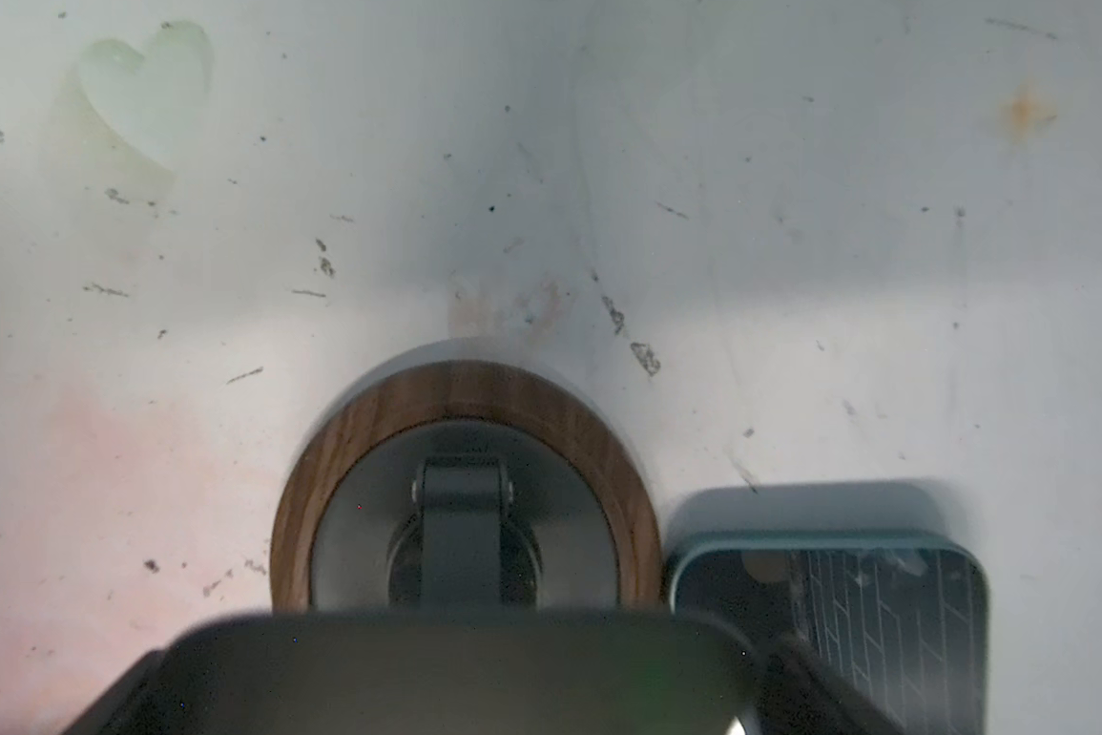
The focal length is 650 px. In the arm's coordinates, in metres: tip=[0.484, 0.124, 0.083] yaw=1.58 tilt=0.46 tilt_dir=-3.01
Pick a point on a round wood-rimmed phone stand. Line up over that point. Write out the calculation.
Round wood-rimmed phone stand: at (463, 494)
Where the gripper would land: (455, 677)
Gap right in the picture ≈ -0.001 m
Gap up in the picture ≈ 0.013 m
Picture right, in the arm's axes = (cos(yaw), sin(yaw)) = (cos(1.58), sin(1.58)) = (-0.009, 1.000)
Picture up, in the arm's axes = (-sin(yaw), cos(yaw)) = (-1.000, -0.009)
Move = gap right × picture right + gap up × picture up = -0.001 × (-0.009, 1.000) + 0.013 × (-1.000, -0.009) = (-0.013, -0.001) m
New position = tip + move = (0.484, 0.124) + (-0.013, -0.001) = (0.471, 0.123) m
Length of the move = √((-0.013)² + (-0.001)²) = 0.013 m
Lined up already (within 0.02 m)? 0.013 < 0.02, so yes
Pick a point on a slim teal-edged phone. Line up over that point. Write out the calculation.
Slim teal-edged phone: at (861, 633)
Where the gripper would land: (455, 677)
Gap right in the picture ≈ 0.090 m
Gap up in the picture ≈ -0.021 m (measured parallel to the ground, though from here the point appears above the landing spot)
Picture right, in the arm's axes = (cos(yaw), sin(yaw)) = (cos(1.58), sin(1.58)) = (-0.009, 1.000)
Picture up, in the arm's axes = (-sin(yaw), cos(yaw)) = (-1.000, -0.009)
Move = gap right × picture right + gap up × picture up = 0.090 × (-0.009, 1.000) + (-0.021) × (-1.000, -0.009) = (0.020, 0.090) m
New position = tip + move = (0.484, 0.124) + (0.020, 0.090) = (0.504, 0.214) m
Length of the move = √(0.020² + 0.090²) = 0.092 m
Lined up already (within 0.02 m)? 0.092 ≥ 0.02, so no
